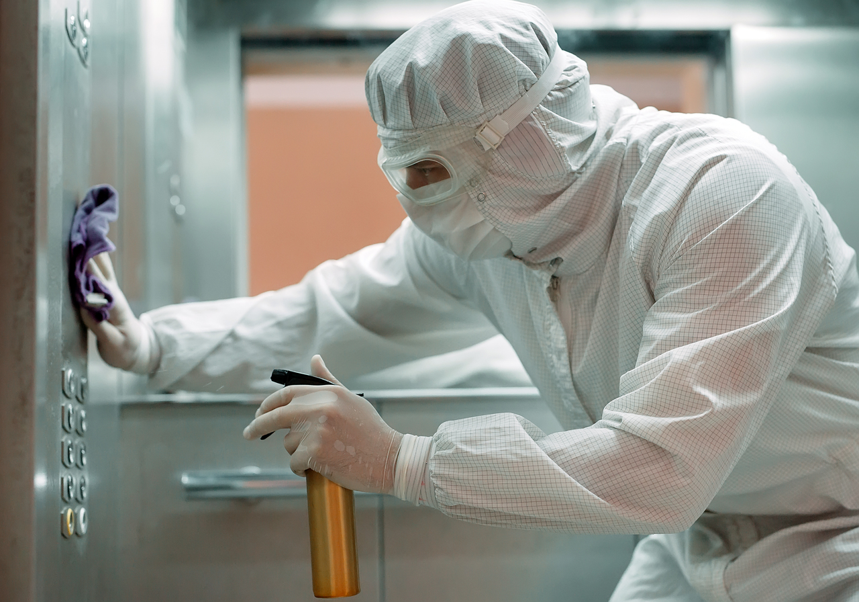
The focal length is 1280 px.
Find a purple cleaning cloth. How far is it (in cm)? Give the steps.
Location: (91, 246)
Opposite edges: (91, 315), (96, 186)
Size in the image = sqrt((96 - 91)^2 + (315 - 186)^2) = 129 px
Actual size ≈ 13.3 cm
Depth = focal length * actual size / size in the image = 1280 * 13.3 / 129 = 132.0 cm
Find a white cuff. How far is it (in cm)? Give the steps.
Location: (414, 471)
Opposite edges: (413, 435), (415, 505)
Size in the image = sqrt((415 - 413)^2 + (505 - 435)^2) = 70 px
Actual size ≈ 6.5 cm
Depth = focal length * actual size / size in the image = 1280 * 6.5 / 70 = 118.9 cm
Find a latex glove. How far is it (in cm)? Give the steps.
Location: (331, 433)
Opposite edges: (268, 396), (393, 469)
Size in the image = sqrt((393 - 268)^2 + (469 - 396)^2) = 145 px
Actual size ≈ 13.7 cm
Depth = focal length * actual size / size in the image = 1280 * 13.7 / 145 = 120.9 cm
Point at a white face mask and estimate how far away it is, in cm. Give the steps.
Location: (458, 227)
Opposite edges: (397, 198), (508, 250)
Size in the image = sqrt((508 - 397)^2 + (250 - 198)^2) = 123 px
Actual size ≈ 13.0 cm
Depth = focal length * actual size / size in the image = 1280 * 13.0 / 123 = 135.3 cm
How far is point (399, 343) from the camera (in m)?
1.569
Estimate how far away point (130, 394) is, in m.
1.472
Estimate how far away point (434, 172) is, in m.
1.348
